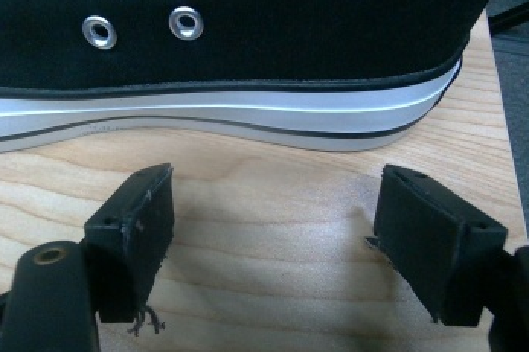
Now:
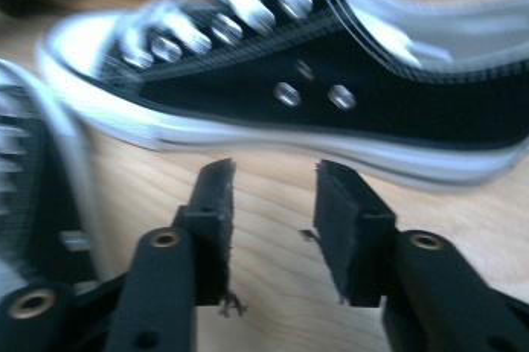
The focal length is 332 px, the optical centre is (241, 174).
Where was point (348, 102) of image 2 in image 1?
[201, 33]
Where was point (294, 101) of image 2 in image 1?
[119, 44]
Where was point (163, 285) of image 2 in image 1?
on the gripper
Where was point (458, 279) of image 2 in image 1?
on the gripper
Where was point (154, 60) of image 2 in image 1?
out of view
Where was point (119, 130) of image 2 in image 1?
out of view
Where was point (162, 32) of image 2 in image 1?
out of view
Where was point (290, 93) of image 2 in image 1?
[106, 31]
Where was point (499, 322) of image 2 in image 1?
on the gripper
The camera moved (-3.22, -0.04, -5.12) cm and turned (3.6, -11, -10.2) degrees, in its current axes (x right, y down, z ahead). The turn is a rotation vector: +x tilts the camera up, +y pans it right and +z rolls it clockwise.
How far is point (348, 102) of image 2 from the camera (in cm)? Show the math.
In image 1: (201, 33)
Lens distortion: small
Corrected for the turn = (201, 33) rotated by (-3.6, 11, 10.2) degrees = (288, 58)
Disparity in x = 288 − 348 = -60 px
Pixels from centre = 288 − 241 = 47 px
Depth = (focal length × move right − pixels from centre × move ahead) / disparity = (332 × (-3.22) − 47 × (-5.12)) / (-60) = (-1069.04 − (-240.64)) / (-60) = -828.4 / (-60) = 13.8 cm
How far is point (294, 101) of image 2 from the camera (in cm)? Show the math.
In image 1: (119, 44)
Lens distortion: small
Corrected for the turn = (119, 44) rotated by (-3.6, 11, 10.2) degrees = (210, 60)
Disparity in x = 210 − 294 = -84 px
Pixels from centre = 210 − 241 = -31 px
Depth = (focal length × move right − pixels from centre × move ahead) / disparity = (332 × (-3.22) − (-31) × (-5.12)) / (-84) = (-1069.04 − 158.72) / (-84) = -1227.76 / (-84) = 14.6 cm
